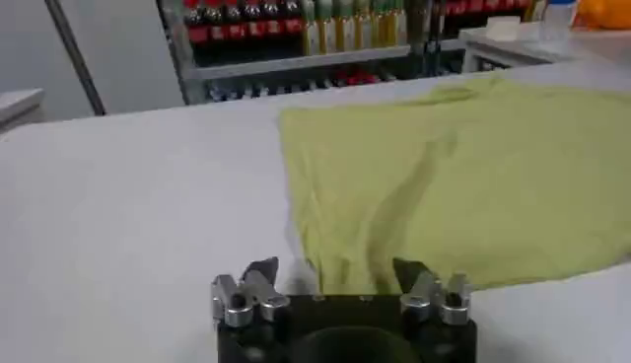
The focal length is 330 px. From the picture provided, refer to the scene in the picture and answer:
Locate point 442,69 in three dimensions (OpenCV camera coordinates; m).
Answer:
(0.559, -0.490, 1.406)

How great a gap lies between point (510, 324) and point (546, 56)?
2.816 ft

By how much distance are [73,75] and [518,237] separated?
215.7cm

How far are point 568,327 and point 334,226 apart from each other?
0.170m

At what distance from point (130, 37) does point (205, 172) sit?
1.693 metres

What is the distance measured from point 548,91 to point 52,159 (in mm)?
774

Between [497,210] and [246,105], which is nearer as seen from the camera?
[497,210]

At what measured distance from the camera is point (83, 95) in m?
1.780

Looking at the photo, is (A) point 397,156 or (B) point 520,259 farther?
(A) point 397,156

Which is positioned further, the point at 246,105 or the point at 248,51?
the point at 248,51

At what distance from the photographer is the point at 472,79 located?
2.096 ft

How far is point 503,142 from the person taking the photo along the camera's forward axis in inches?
15.40

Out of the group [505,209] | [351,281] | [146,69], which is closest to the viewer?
[351,281]

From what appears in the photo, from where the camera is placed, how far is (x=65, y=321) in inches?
9.27

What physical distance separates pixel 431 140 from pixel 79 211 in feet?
1.364

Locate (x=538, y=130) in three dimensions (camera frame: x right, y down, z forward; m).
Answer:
(0.287, -0.066, 0.412)

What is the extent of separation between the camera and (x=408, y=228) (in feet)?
0.894

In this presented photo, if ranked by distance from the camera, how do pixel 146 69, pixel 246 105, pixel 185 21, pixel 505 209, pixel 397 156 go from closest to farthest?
pixel 505 209, pixel 397 156, pixel 246 105, pixel 185 21, pixel 146 69

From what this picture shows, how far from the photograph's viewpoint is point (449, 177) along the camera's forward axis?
33.0 cm

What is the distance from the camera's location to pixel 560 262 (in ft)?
0.768

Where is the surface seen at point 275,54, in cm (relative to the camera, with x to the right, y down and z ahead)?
(-14.9, -50.0, 127.2)

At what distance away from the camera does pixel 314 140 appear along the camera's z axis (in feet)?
1.430

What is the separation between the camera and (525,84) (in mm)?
577
